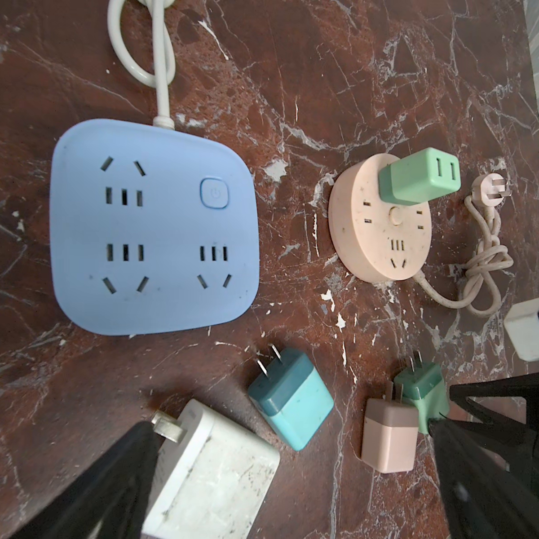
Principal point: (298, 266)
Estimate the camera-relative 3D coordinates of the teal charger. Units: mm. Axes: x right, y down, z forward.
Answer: (-5, 73, 187)
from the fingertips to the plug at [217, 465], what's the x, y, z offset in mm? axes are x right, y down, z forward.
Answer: (-41, 44, 62)
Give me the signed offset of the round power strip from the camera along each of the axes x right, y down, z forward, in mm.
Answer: (68, -27, 244)
